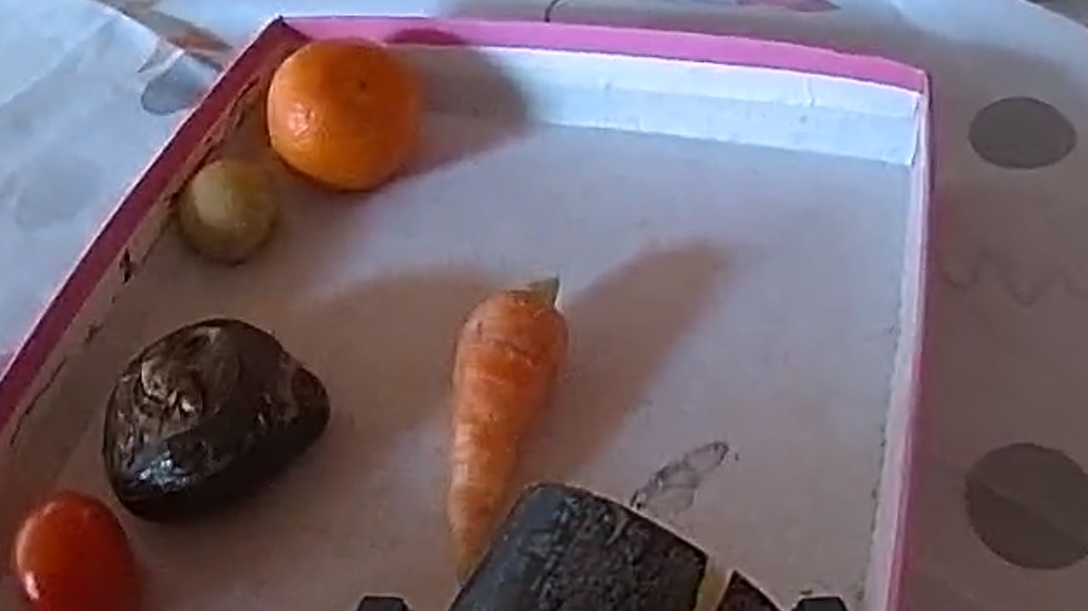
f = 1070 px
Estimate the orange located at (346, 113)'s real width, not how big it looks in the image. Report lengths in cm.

Something like 4.0 cm.

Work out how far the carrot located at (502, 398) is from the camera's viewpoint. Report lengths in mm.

Approximately 212 mm.

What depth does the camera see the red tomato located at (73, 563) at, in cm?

Roughly 18.4 cm.

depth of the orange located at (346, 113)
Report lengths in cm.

Around 25.8 cm.

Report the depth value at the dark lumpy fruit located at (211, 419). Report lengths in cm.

It's about 20.1 cm away.

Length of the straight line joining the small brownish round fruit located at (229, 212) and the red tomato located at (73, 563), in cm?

roughly 10.2 cm

